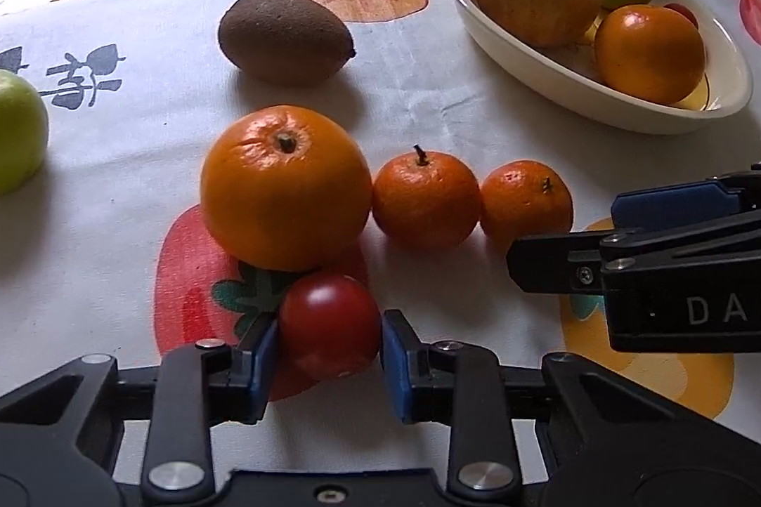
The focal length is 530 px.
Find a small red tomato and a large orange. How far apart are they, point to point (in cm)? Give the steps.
Small red tomato: at (332, 324), depth ~ 13.9 cm
Large orange: at (286, 187), depth ~ 15.7 cm
Difference across the image ~ 4.0 cm
Depth difference = 15.7 - 13.9 = 1.8 cm
Distance = sqrt(difference across the image**2 + depth difference**2) = sqrt(4.0**2 + 1.8**2) = 4.4 cm
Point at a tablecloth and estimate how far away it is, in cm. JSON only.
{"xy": [95, 282], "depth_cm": 17.8}
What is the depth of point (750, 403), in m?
0.149
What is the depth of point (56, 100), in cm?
23.6
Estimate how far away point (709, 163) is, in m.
0.226
